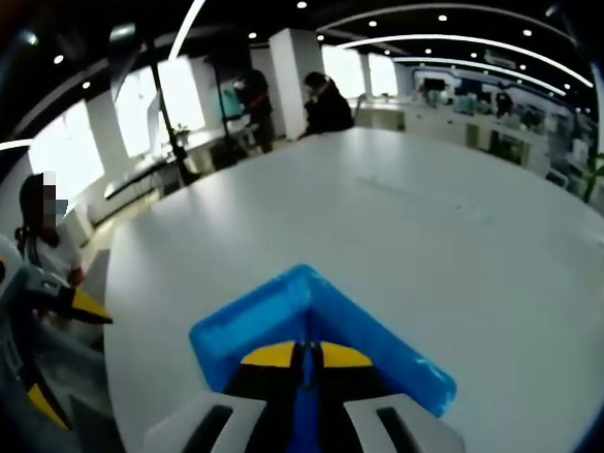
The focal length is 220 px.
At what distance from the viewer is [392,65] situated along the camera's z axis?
444.5 cm

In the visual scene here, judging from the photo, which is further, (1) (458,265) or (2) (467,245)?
(2) (467,245)

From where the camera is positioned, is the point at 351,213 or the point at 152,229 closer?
the point at 351,213

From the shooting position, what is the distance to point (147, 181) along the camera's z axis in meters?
3.17

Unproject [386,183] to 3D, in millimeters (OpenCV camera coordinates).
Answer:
(182, -93, 441)

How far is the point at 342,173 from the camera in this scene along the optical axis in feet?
1.71

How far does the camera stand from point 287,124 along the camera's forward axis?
392.1 cm

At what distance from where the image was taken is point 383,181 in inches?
17.74

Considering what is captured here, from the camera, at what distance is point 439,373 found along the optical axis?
92 millimetres

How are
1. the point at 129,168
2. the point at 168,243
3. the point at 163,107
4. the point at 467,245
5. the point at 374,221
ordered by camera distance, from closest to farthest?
the point at 467,245 < the point at 374,221 < the point at 168,243 < the point at 163,107 < the point at 129,168

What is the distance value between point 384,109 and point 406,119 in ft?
1.96

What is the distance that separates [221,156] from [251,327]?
8.397ft

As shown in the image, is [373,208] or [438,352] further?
[373,208]

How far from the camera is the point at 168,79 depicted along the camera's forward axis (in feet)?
8.69

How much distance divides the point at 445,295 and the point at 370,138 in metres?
0.77

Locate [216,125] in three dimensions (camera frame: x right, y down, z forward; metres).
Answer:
(-1.595, -1.889, 3.559)

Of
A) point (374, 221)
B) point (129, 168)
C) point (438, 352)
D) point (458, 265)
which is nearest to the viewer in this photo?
point (438, 352)

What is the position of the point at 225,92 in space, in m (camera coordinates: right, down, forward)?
(-0.644, -1.135, 1.520)

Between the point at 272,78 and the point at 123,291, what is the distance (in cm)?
464.2

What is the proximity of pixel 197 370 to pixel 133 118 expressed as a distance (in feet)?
13.84

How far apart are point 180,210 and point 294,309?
0.44 meters

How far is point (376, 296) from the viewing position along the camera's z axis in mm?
217

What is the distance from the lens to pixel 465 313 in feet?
0.56
